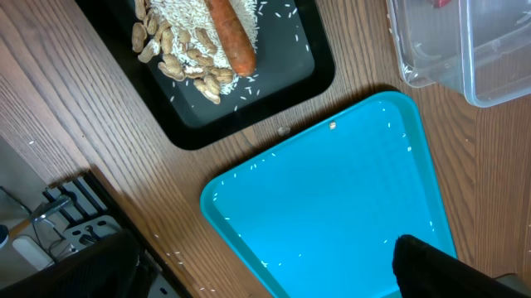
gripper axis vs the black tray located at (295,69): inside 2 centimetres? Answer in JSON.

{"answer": false}

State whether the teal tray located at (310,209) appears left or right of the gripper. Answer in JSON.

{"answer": "right"}

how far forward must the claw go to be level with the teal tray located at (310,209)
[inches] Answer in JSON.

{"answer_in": 9.5}

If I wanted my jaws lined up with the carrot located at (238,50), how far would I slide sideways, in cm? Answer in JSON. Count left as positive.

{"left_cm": 2.6}

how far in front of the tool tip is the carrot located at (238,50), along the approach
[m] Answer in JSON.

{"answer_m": 0.200}

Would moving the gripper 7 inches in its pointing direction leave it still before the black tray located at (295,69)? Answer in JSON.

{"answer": true}

